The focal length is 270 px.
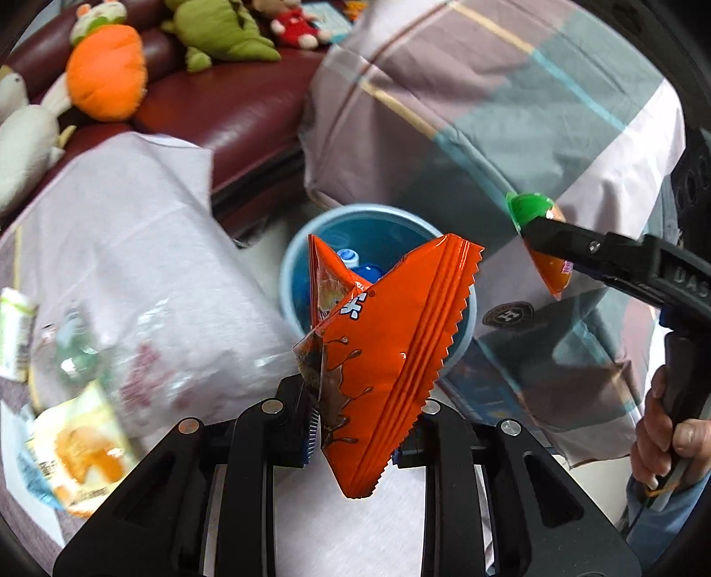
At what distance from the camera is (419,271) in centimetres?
6.2

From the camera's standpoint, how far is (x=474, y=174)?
0.272m

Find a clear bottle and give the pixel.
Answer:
(76,351)

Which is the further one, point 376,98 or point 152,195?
point 376,98

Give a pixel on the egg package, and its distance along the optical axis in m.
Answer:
(531, 211), 0.117 m

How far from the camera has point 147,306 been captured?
178 mm

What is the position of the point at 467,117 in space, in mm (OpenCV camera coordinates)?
(146, -209, 261)

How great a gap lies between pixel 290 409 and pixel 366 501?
0.455 feet

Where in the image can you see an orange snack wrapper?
[382,355]

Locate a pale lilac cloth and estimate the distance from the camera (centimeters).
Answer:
(133, 249), 19.4 centimeters

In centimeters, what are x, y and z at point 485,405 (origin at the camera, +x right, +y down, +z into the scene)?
(32.3, 27.4, 54.2)

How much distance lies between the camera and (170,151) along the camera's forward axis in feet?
1.100

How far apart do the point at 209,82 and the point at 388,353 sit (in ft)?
2.426

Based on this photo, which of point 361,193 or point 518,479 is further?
point 361,193

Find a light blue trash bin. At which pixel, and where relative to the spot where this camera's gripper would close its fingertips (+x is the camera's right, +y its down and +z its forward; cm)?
[382, 213], offset (4.6, -13.3, 21.5)

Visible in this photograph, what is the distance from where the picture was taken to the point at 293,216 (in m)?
0.846

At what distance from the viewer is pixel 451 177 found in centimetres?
29.8

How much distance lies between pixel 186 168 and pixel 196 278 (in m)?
0.277

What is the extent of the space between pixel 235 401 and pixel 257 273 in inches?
24.45

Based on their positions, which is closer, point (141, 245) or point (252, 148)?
point (141, 245)

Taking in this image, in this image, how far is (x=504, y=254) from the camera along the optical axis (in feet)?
0.990

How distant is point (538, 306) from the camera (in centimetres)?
31.8

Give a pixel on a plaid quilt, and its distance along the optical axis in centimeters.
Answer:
(489, 111), 24.9 centimeters
